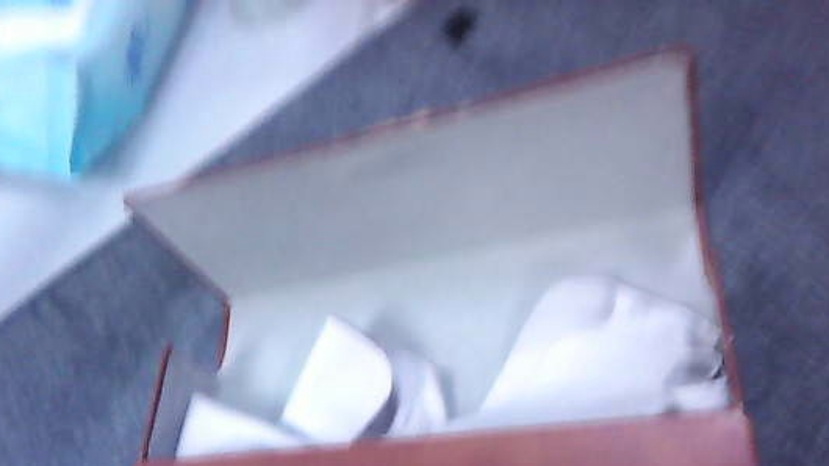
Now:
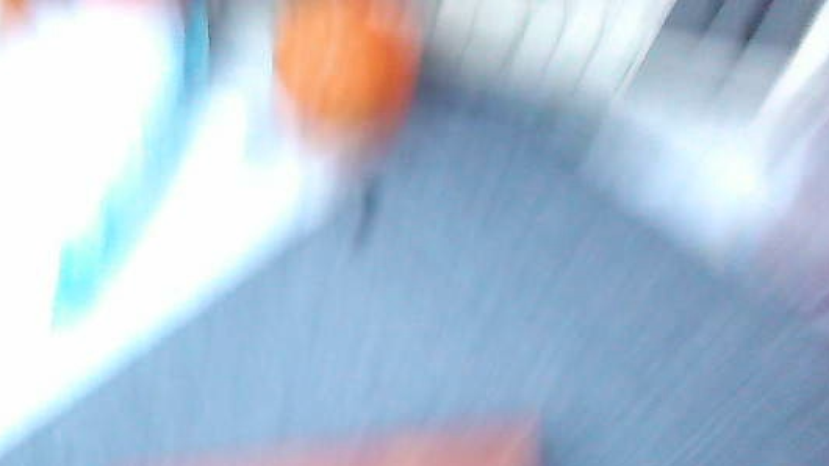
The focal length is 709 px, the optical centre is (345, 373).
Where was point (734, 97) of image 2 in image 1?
out of view
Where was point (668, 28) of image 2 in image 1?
out of view
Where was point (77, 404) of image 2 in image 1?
[109, 241]
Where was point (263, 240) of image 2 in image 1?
[324, 32]
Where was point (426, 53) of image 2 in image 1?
out of view
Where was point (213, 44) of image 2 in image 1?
out of view
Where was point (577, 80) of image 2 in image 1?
out of view
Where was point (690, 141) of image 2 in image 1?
out of view
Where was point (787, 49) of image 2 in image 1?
out of view
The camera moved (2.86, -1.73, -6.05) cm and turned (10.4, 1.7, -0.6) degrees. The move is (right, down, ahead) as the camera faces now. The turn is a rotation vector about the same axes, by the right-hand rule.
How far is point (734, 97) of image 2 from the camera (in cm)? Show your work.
In image 1: out of view, so can't triangulate
Estimated depth ≈ 30.9 cm
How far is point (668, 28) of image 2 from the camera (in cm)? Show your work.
In image 1: out of view, so can't triangulate
Estimated depth ≈ 33.4 cm
